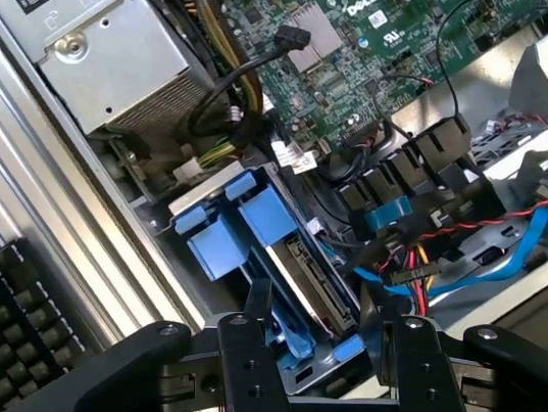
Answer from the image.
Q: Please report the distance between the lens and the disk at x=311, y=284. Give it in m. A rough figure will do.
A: 0.22 m
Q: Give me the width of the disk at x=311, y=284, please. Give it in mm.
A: 16 mm
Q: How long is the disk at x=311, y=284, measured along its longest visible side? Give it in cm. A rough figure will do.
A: 6 cm
